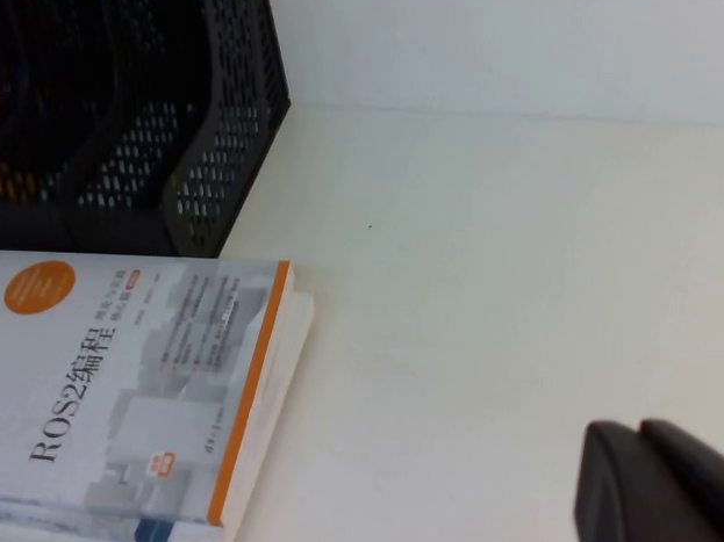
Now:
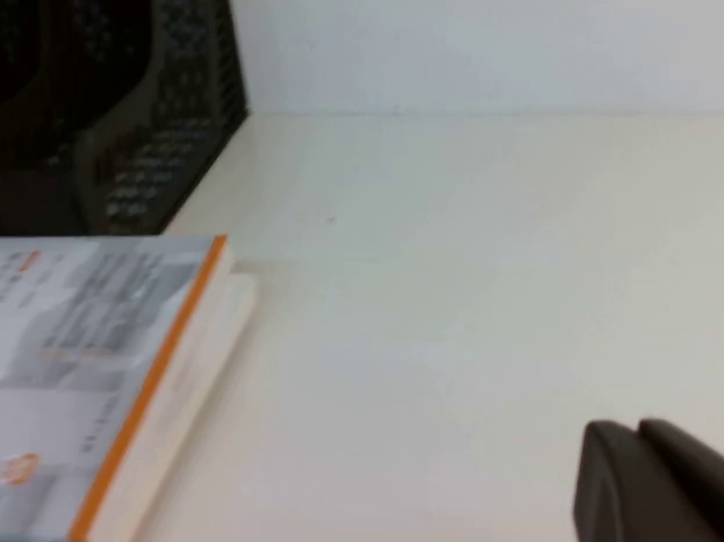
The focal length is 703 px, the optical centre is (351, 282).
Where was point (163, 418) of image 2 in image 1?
[256, 420]
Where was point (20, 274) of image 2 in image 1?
[128, 292]
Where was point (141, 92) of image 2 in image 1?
[210, 126]
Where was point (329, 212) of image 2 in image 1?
[366, 216]
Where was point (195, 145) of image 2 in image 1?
[248, 150]
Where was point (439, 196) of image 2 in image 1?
[459, 202]
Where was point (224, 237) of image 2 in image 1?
[287, 262]
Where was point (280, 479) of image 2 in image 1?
[342, 462]
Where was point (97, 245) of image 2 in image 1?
[184, 266]
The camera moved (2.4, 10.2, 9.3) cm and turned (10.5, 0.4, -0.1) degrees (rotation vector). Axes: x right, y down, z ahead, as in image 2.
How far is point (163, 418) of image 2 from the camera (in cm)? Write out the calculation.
Same point in image 1: (256, 420)
Lens distortion: small
With the camera's turn undone = (256, 420) rotated by (-10.5, -0.4, 0.1) degrees = (245, 560)
Disparity in y = 560 - 418 = 142 px
Pixels from centre = 560 - 282 = 278 px
Depth = (focal length * move down - pixels from centre * move ahead) / disparity = (703 * 10.2 - 278 * 9.3) / 142 = (7170.6 - 2585.4) / 142 = 4585.2 / 142 = 32.3 cm
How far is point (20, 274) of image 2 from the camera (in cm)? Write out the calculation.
Same point in image 1: (128, 292)
Lens distortion: small
With the camera's turn undone = (128, 292) rotated by (-10.5, -0.4, 0.1) degrees = (118, 422)
Disparity in y = 422 - 274 = 148 px
Pixels from centre = 422 - 282 = 140 px
Depth = (focal length * move down - pixels from centre * move ahead) / disparity = (703 * 10.2 - 140 * 9.3) / 148 = (7170.6 - 1302) / 148 = 5868.6 / 148 = 39.7 cm
